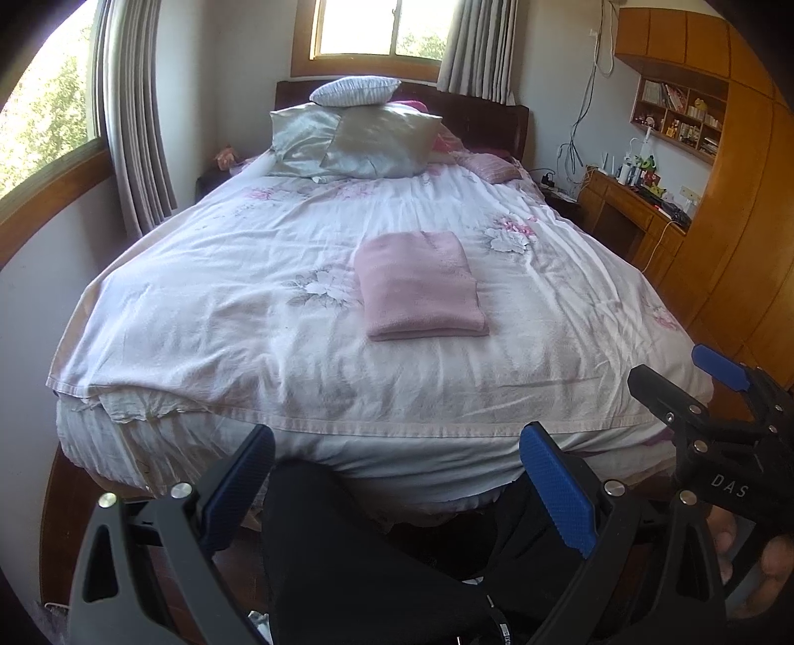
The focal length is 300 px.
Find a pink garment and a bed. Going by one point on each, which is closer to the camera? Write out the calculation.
Pink garment: at (422, 286), depth ≈ 52.3 cm
Bed: at (224, 323), depth ≈ 44.3 cm
Compare the depths: 44.3 < 52.3
Closer to the camera: bed
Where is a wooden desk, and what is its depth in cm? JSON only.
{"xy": [630, 209], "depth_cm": 161.2}
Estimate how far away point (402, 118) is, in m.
1.078
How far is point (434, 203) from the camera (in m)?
0.899
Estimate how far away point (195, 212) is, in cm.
73.3
